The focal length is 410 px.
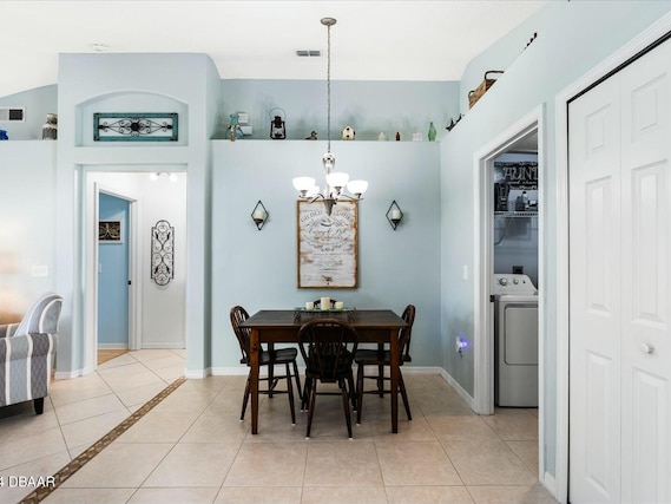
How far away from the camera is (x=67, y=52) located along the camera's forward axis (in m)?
4.31

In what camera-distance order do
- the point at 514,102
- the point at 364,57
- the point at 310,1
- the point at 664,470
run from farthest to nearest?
the point at 364,57, the point at 310,1, the point at 514,102, the point at 664,470

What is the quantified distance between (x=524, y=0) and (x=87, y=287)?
507 centimetres

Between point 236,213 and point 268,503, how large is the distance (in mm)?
3050

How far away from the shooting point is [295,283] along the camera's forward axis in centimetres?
453

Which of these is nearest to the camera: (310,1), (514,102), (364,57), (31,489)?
(31,489)

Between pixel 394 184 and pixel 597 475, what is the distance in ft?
10.7

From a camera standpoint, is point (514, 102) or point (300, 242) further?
point (300, 242)

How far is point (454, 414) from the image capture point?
3360 millimetres

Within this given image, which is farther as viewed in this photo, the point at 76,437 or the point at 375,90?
the point at 375,90

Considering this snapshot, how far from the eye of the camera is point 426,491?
7.33 feet

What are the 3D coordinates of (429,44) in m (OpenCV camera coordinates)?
(0.96, -2.11, 4.12)

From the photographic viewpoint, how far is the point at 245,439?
2.90 meters

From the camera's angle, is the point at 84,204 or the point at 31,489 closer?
the point at 31,489

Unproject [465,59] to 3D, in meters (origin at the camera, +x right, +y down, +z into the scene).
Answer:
(1.43, -2.11, 4.45)

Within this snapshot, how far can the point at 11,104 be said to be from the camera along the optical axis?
479 centimetres

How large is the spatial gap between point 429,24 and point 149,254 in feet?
15.3

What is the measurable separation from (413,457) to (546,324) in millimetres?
1206

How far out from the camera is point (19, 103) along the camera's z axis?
4.79 m

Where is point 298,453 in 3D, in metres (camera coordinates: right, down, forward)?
(-0.24, 1.33, 2.68)

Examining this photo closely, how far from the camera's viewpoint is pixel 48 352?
337 centimetres

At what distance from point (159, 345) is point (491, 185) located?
4941 mm

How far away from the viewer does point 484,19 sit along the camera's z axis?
364 centimetres
